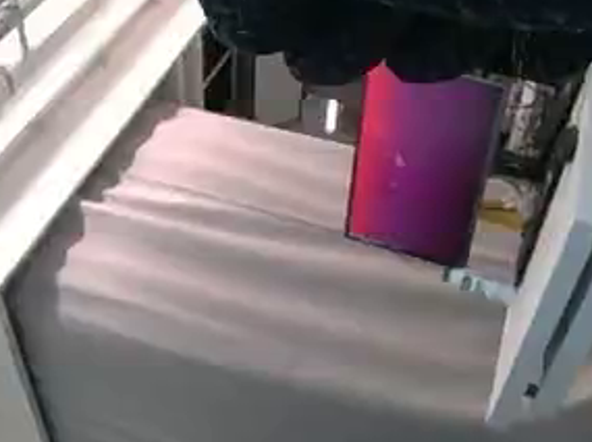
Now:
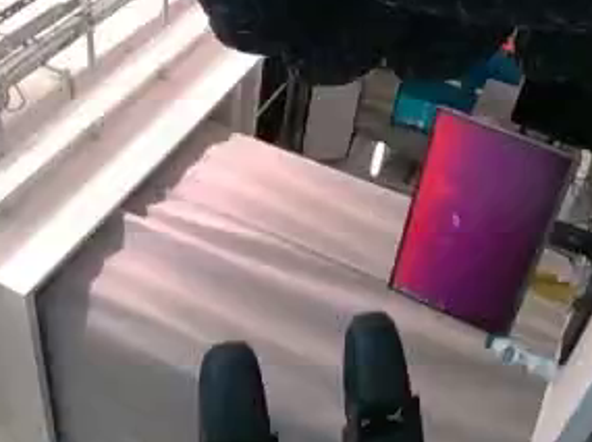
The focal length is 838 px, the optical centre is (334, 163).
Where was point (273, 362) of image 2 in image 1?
[249, 326]
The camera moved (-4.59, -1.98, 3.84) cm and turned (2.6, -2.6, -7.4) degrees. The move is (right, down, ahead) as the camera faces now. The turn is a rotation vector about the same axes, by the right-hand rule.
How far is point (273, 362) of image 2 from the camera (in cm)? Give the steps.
Same point in image 1: (249, 326)
Lens distortion: small
With the camera's turn undone = (249, 326) rotated by (-2.6, 2.6, 7.4) degrees = (264, 355)
Shift in x = 264 − 273 = -9 px, too small to triangulate
Estimated depth ≈ 329.3 cm
